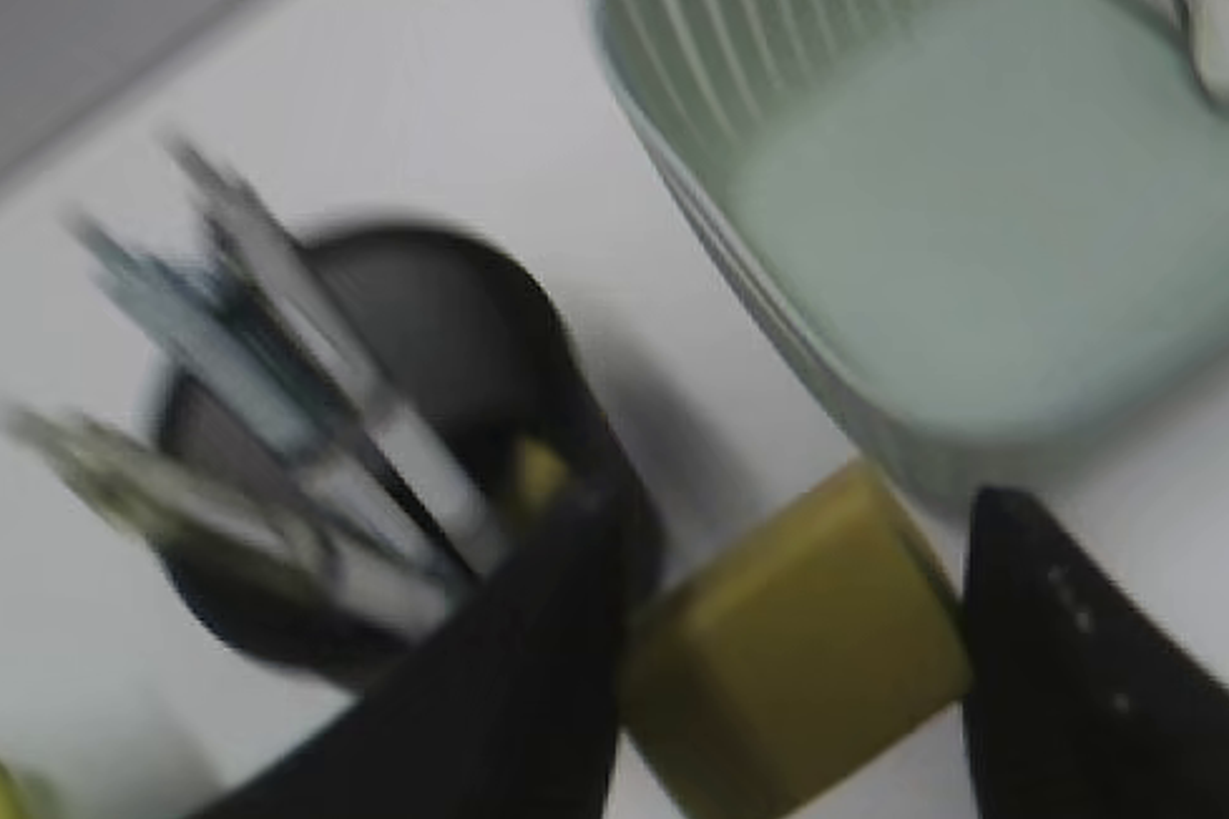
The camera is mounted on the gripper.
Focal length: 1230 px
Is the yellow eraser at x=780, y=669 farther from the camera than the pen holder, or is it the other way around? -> The pen holder
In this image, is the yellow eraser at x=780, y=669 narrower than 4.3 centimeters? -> Yes
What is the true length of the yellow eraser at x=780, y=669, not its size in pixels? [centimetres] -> 3.1 centimeters
